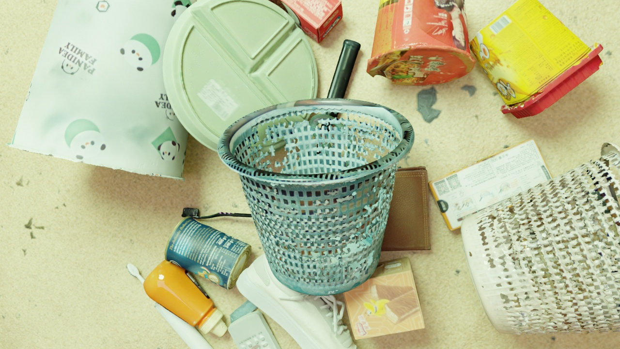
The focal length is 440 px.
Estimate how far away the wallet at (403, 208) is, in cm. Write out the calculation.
Opposite edges: (405, 167), (405, 250)
Actual size ≈ 11.9 cm
Size in pixels = 250 - 167 = 83 px
Depth = focal length × actual size / size in pixels = 440 × 11.9 / 83 = 63.1 cm
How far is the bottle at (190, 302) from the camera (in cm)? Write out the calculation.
Opposite edges: (147, 276), (227, 329)
Actual size ≈ 15.1 cm
Size in pixels = √((227 - 147)² + (329 - 276)²) = 96 px
Depth = focal length × actual size / size in pixels = 440 × 15.1 / 96 = 69.2 cm
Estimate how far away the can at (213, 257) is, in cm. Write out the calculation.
Opposite edges: (171, 235), (244, 269)
Actual size ≈ 12.3 cm
Size in pixels = √((244 - 171)² + (269 - 235)²) = 81 px
Depth = focal length × actual size / size in pixels = 440 × 12.3 / 81 = 66.8 cm
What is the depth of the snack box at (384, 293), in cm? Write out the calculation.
Opposite edges: (380, 263), (395, 333)
Actual size ≈ 10.1 cm
Size in pixels = √((395 - 380)² + (333 - 263)²) = 72 px
Depth = focal length × actual size / size in pixels = 440 × 10.1 / 72 = 61.7 cm
